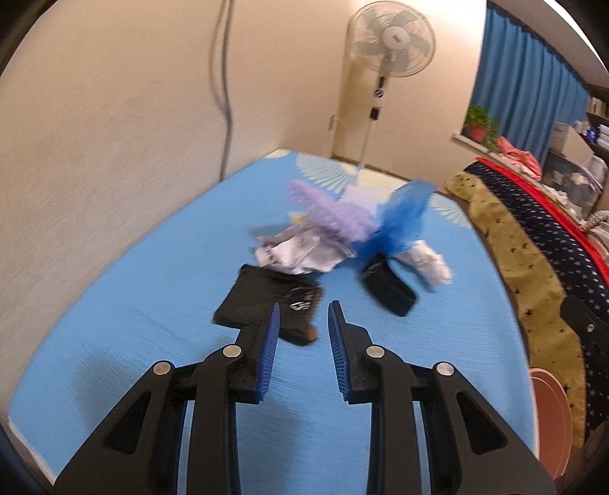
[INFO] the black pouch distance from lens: 21.1 centimeters.
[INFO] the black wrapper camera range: 19.5 centimeters.
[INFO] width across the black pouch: 3.4 centimeters.
